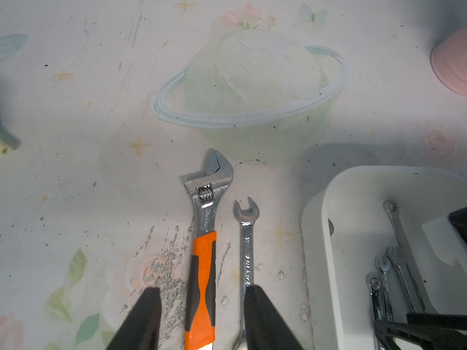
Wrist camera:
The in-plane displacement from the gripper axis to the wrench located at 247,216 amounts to 4.9 cm to the right and 8.2 cm down.
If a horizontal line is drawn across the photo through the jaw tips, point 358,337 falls below it.
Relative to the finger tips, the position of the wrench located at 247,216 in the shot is higher.
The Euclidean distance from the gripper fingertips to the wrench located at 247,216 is 16.6 cm.
